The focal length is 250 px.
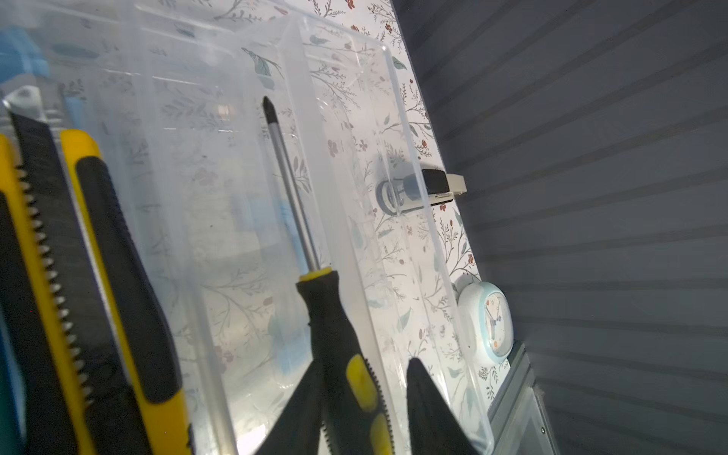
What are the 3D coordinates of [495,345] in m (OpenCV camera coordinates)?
(0.183, 0.153, 0.355)

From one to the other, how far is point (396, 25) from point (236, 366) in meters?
0.48

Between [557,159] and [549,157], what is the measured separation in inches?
0.39

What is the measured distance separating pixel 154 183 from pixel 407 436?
1.019 feet

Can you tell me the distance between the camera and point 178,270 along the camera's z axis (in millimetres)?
175

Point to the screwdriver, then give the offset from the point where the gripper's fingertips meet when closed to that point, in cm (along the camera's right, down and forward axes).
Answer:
(328, 315), offset (-1.3, -1.9, 0.6)

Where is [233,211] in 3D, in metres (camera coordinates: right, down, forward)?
(-0.105, -0.012, 0.204)

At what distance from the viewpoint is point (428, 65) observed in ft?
1.54

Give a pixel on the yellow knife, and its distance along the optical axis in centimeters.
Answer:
[118,284], 9.0 centimeters

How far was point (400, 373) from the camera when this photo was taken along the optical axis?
0.28m

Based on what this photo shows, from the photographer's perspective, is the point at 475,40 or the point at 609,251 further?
the point at 475,40

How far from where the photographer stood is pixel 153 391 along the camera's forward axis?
0.09 m

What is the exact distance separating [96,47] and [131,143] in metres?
0.06

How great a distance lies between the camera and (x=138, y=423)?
8.6 centimetres

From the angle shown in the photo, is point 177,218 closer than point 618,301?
Yes

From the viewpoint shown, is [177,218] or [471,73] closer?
[177,218]

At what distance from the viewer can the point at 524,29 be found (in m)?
0.36

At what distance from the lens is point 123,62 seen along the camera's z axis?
0.18 meters

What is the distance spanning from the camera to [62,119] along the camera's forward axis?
0.15 metres
